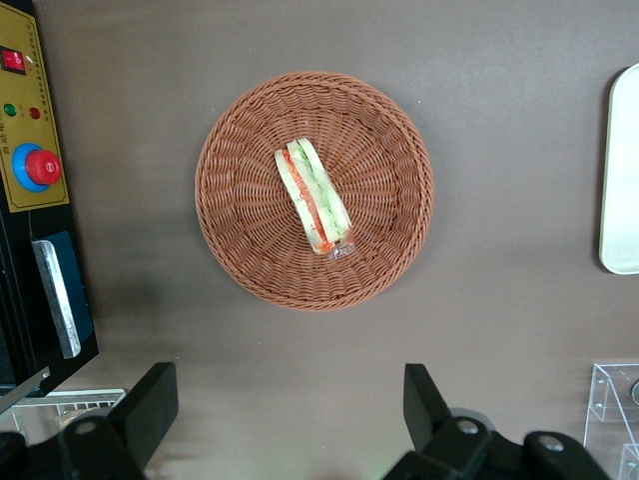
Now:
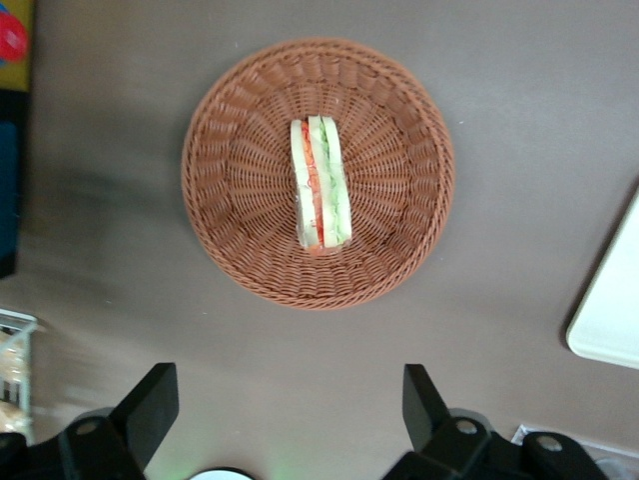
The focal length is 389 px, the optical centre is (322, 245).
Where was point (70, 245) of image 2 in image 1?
[134, 318]
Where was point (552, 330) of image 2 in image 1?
[585, 259]
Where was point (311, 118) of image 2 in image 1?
[288, 144]
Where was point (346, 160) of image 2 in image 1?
[331, 168]
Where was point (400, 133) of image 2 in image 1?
[369, 130]
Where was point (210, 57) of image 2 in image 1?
[196, 126]
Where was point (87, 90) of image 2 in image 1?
[112, 187]
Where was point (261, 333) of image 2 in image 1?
[313, 346]
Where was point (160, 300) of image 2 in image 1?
[218, 343]
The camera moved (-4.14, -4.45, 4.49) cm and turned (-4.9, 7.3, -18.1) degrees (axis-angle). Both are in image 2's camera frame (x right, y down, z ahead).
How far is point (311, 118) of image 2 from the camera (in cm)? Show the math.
Match in image 1: (288, 144)
Lens distortion: small
Corrected for the turn = (288, 144) rotated by (4.9, -7.3, 18.1) degrees = (277, 93)
Disparity in x = 277 - 311 = -34 px
Pixels from centre = 277 - 322 = -45 px
Depth = (focal length · move right - pixels from centre · move ahead) / disparity = (389 · (-4.14) - (-45) · 4.49) / (-34) = (-1610.46 - (-202.05)) / (-34) = -1408.41 / (-34) = 41.4 cm
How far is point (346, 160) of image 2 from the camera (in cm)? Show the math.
Match in image 1: (331, 168)
Lens distortion: small
Corrected for the turn = (331, 168) rotated by (4.9, -7.3, 18.1) degrees = (311, 132)
Disparity in x = 311 - 346 = -35 px
Pixels from centre = 311 - 322 = -11 px
Depth = (focal length · move right - pixels from centre · move ahead) / disparity = (389 · (-4.14) - (-11) · 4.49) / (-35) = (-1610.46 - (-49.39)) / (-35) = -1561.07 / (-35) = 44.6 cm
